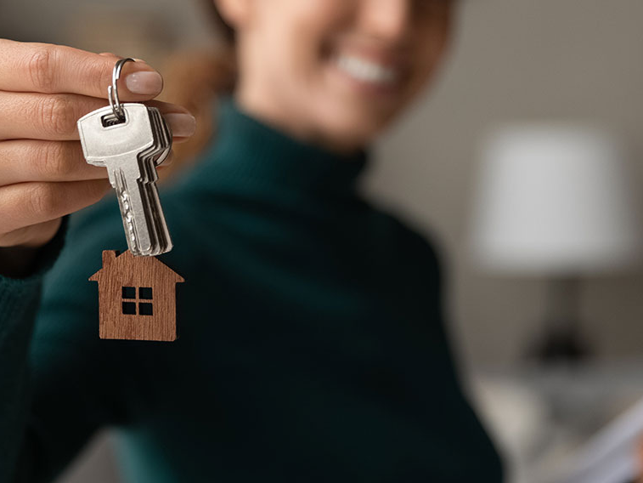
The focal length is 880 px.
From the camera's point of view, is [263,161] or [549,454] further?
[549,454]

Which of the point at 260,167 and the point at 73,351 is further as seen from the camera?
the point at 260,167

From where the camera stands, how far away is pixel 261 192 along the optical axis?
542 millimetres

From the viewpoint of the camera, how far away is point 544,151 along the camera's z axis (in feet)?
6.69

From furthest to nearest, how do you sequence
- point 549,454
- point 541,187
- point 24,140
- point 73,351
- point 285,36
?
1. point 541,187
2. point 549,454
3. point 285,36
4. point 73,351
5. point 24,140

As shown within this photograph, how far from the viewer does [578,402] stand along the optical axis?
5.03ft

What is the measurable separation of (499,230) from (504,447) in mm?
850

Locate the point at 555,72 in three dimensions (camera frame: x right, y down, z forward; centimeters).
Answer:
(60, -44, 232)

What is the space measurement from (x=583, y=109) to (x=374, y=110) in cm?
196

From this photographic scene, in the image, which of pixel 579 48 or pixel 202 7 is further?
pixel 579 48

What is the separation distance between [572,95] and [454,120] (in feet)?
1.05

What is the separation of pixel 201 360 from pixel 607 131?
6.96ft

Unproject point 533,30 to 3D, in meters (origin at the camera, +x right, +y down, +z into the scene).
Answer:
(0.54, -0.54, 2.28)

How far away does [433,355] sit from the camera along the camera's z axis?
25.8 inches

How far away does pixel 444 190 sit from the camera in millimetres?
2319

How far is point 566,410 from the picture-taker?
1.52m

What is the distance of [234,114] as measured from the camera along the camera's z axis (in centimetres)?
54

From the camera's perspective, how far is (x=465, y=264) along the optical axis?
238cm

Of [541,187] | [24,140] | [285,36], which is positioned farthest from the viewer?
[541,187]

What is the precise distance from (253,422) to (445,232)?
1.95 metres

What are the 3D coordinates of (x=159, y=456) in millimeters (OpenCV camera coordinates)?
(-77, 102, 414)

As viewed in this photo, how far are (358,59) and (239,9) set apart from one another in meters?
0.09

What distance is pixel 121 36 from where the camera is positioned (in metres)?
1.74
